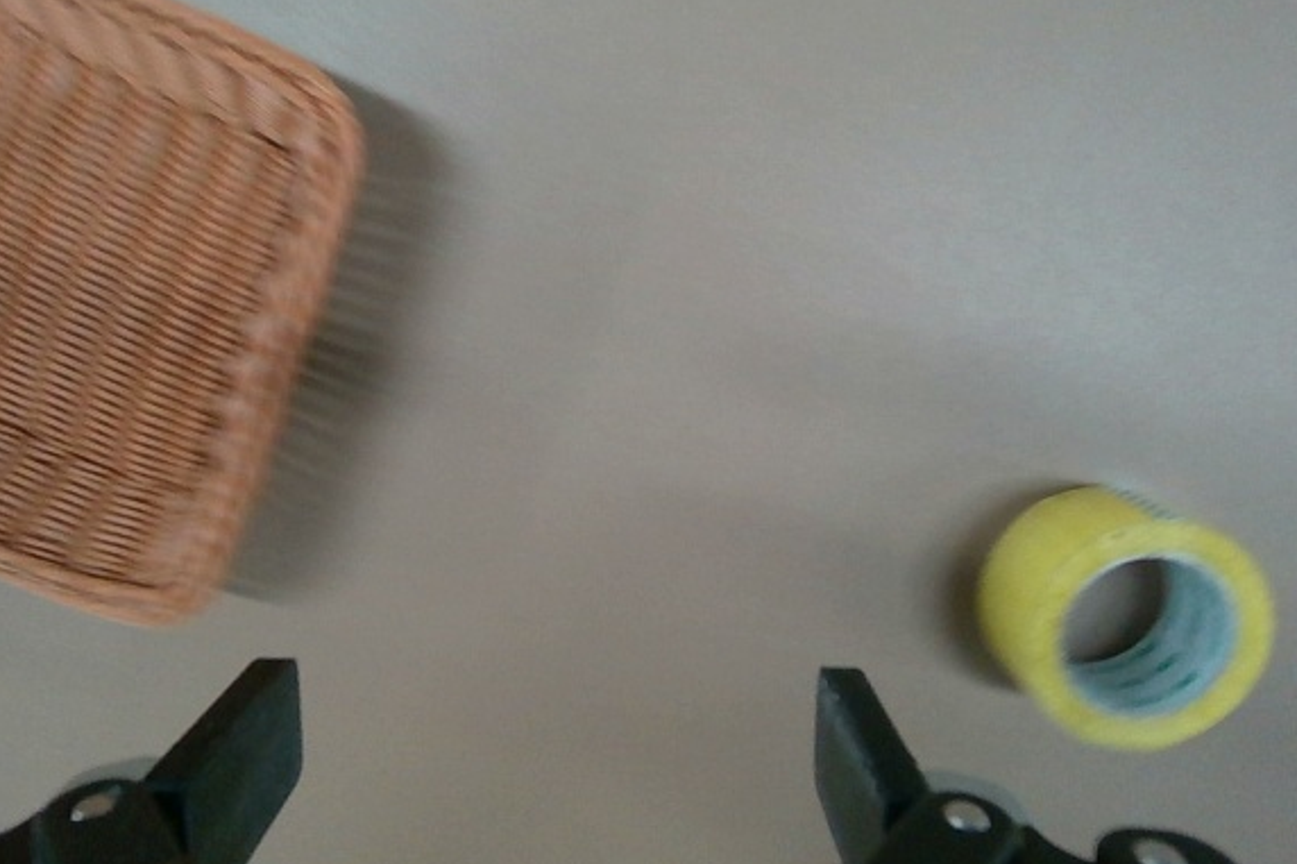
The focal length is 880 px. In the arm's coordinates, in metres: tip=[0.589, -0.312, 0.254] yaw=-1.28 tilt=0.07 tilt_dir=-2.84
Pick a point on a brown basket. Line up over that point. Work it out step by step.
Brown basket: pixel (121, 178)
Spot straight below the gripper: (593, 427)
Error right in the image ≈ -0.208 m
Error up in the image ≈ 0.118 m
Image right, in the arm's axes = (cos(yaw), sin(yaw)) = (cos(-1.28), sin(-1.28)) = (0.287, -0.958)
Image up, in the arm's axes = (-sin(yaw), cos(yaw)) = (0.958, 0.287)
Move = error right · image right + error up · image up = -0.208 · (0.287, -0.958) + 0.118 · (0.958, 0.287) = (0.053, 0.233) m
Goal = tip + move = (0.589, -0.312) + (0.053, 0.233) = (0.642, -0.079) m
Length of the move = √(0.053² + 0.233²) = 0.239 m
Lined up before the move (within 0.02 m)? 0.239 ≥ 0.02, so no
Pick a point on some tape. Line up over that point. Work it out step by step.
Tape: pixel (1143, 699)
Spot straight below the gripper: (593, 427)
Error right in the image ≈ 0.248 m
Error up in the image ≈ -0.122 m
Image right, in the arm's axes = (cos(yaw), sin(yaw)) = (cos(-1.28), sin(-1.28)) = (0.287, -0.958)
Image up, in the arm's axes = (-sin(yaw), cos(yaw)) = (0.958, 0.287)
Move = error right · image right + error up · image up = 0.248 · (0.287, -0.958) + (-0.122) · (0.958, 0.287) = (-0.046, -0.273) m
Goal = tip + move = (0.589, -0.312) + (-0.046, -0.273) = (0.543, -0.585) m
Length of the move = √((-0.046)² + (-0.273)²) = 0.277 m
Lined up before the move (within 0.02 m)? 0.277 ≥ 0.02, so no
